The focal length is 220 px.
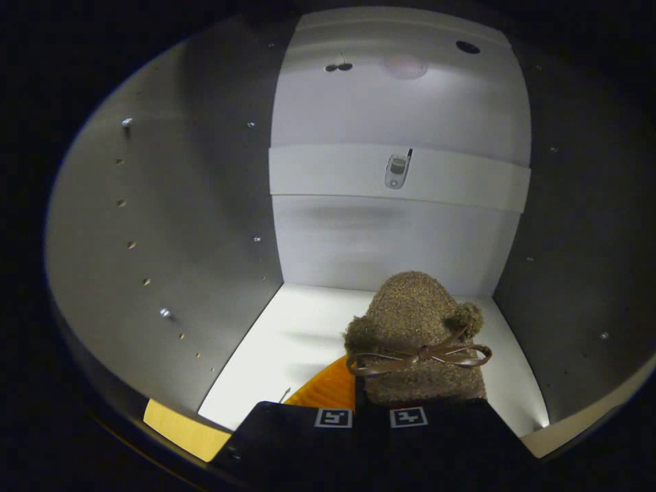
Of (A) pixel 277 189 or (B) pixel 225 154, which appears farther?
(A) pixel 277 189

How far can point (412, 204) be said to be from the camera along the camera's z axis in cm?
25.3

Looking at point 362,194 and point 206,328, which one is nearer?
point 206,328

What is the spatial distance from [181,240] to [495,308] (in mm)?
381

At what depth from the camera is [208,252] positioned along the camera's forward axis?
20.0cm

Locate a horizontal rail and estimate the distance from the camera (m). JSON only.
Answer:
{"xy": [340, 171], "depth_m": 0.261}

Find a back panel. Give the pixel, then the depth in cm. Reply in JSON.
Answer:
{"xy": [395, 102], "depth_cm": 20.3}

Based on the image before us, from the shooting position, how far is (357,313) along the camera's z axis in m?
0.268

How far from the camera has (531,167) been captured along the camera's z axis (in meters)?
0.175

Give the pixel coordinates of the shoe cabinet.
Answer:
[156, 225]

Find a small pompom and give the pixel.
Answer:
(467, 318)

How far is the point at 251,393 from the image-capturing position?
6.14 inches

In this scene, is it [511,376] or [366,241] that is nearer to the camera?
[511,376]

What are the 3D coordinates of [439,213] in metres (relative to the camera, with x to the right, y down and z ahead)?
(0.135, -0.047, 0.247)

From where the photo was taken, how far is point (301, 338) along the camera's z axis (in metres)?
0.230

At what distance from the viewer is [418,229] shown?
0.265 metres

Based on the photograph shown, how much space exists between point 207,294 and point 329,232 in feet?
0.585

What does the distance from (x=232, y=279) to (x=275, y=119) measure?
239 mm

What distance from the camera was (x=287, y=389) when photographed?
0.164 m

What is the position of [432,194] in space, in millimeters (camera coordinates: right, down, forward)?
(121, -73, 240)

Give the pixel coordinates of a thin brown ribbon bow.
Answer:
[419, 355]

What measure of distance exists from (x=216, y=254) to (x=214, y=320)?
0.255 ft

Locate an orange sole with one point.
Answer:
(326, 389)
